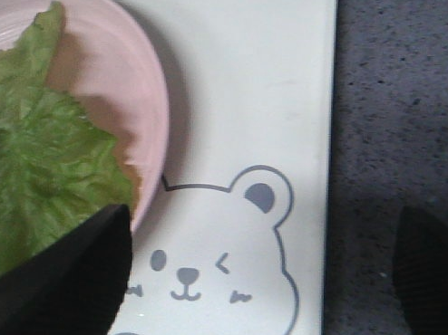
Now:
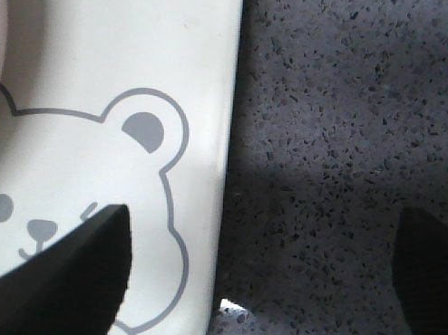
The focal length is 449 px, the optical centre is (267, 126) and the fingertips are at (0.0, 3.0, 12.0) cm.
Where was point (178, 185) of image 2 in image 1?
[287, 237]
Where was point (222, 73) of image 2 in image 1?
[318, 151]
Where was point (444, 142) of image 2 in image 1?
out of view
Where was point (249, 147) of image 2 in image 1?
[340, 205]
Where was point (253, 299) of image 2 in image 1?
[352, 327]
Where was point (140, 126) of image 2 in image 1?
[257, 193]
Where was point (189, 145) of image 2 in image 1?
[294, 206]
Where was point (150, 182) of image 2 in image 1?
[266, 235]
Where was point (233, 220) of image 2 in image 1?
[331, 264]
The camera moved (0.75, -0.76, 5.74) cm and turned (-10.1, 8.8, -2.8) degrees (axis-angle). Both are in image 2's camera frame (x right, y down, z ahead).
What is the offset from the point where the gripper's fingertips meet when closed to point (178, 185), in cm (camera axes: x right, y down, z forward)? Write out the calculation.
In image 1: (287, 237)
Lens distortion: small
Corrected for the turn = (287, 237) rotated by (10.1, -8.8, 2.8) degrees = (215, 155)
Shift in x = 215 - 178 = 37 px
Pixels from centre = 215 - 267 = -52 px
Depth = (focal length * move right - pixels from centre * move ahead) / shift = (449 * 0.75 - (-52) * 5.74) / 37 = (336.75 - (-298.48)) / 37 = 635.23 / 37 = 17.2 cm
Right of the camera = (x - centre x) * depth / focal length = (178 - 267) * 17.2 / 449 = -3.4 cm
Down from the camera = (y - centre y) * depth / focal length = (185 - 126) * 17.2 / 449 = 2.3 cm
Offset = (right, down, depth) - fingertips = (-3.4, 2.3, 17.2) - (0.0, 3.0, 12.0) = (-3.4, -0.7, 5.2) cm
Would the fingertips close on that exact spot? no
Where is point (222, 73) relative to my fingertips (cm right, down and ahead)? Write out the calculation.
In image 1: (318, 151)
Lens distortion: small
Corrected for the turn = (318, 151) rotated by (10.1, -8.8, 2.8) degrees = (249, 72)
Shift in x = 249 - 222 = 27 px
Pixels from centre = 249 - 267 = -18 px
Depth = (focal length * move right - pixels from centre * move ahead) / shift = (449 * 0.75 - (-18) * 5.74) / 27 = (336.75 - (-103.32)) / 27 = 440.07 / 27 = 16.3 cm
Right of the camera = (x - centre x) * depth / focal length = (222 - 267) * 16.3 / 449 = -1.6 cm
Down from the camera = (y - centre y) * depth / focal length = (73 - 126) * 16.3 / 449 = -1.9 cm
Offset = (right, down, depth) - fingertips = (-1.6, -1.9, 16.3) - (0.0, 3.0, 12.0) = (-1.6, -4.9, 4.3) cm
Would the fingertips close on that exact spot? no
